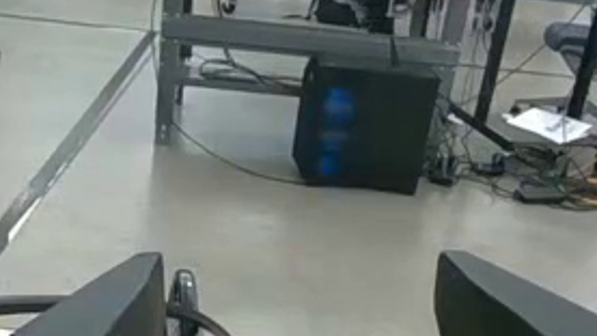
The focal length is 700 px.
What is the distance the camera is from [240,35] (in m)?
2.549

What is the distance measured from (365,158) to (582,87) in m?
1.329

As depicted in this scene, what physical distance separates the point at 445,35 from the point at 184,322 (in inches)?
99.74

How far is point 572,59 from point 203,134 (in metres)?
1.859

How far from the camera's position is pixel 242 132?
311.1 cm

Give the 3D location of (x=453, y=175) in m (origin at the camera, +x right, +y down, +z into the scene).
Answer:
(0.624, 0.030, 2.911)

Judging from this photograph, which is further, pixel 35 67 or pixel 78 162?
pixel 35 67

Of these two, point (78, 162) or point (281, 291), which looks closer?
point (281, 291)

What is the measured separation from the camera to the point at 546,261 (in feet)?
7.849

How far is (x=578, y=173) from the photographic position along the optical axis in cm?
315.3

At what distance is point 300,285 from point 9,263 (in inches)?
32.59

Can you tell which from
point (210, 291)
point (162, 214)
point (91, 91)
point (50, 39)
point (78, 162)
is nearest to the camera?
point (210, 291)

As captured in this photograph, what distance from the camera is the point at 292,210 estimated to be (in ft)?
8.129

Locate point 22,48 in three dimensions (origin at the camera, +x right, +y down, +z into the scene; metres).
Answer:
(-1.576, -0.681, 3.845)

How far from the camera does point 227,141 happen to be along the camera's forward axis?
300.4 centimetres

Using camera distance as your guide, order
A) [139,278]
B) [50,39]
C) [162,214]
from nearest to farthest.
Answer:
[139,278], [162,214], [50,39]

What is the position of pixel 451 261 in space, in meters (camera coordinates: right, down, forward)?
(0.022, 0.014, 0.104)

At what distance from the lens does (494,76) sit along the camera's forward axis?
10.598ft

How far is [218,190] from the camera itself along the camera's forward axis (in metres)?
2.547

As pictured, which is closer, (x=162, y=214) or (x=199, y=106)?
(x=162, y=214)

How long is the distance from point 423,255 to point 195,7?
134.9 cm

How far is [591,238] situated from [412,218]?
2.167 feet

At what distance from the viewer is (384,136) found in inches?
103.20
